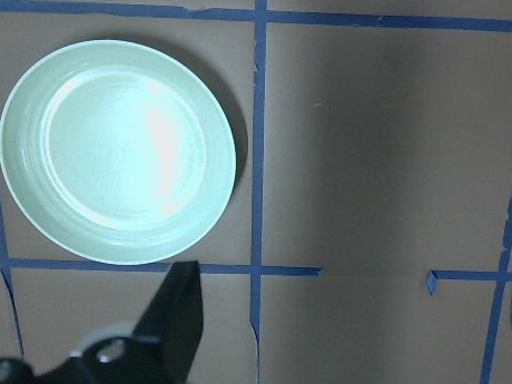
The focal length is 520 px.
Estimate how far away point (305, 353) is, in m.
0.526
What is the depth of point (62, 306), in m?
0.505
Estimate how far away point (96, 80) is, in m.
0.436
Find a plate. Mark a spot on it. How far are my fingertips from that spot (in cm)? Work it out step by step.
Where the fingertips would meet: at (355, 273), depth ≈ 15.9 cm
Plate: at (120, 149), depth ≈ 45.6 cm
Forward = object depth - fingertip depth = 45.6 - 15.9 = 29.7 cm
Right of the fingertips ≈ -18.4 cm
Down from the fingertips ≈ -3.7 cm
Distance = √(forward² + right² + down²) = √(29.7² + (-18.4)² + (-3.7)²) = 35.1 cm
